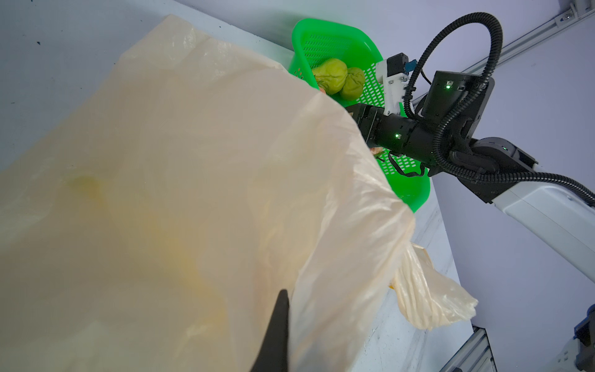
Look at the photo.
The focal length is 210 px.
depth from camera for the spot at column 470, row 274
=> About 66.7 cm.
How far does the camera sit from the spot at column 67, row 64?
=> About 24.7 cm.
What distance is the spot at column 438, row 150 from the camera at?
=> About 29.1 cm.
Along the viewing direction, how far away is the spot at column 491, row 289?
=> About 62.8 cm.
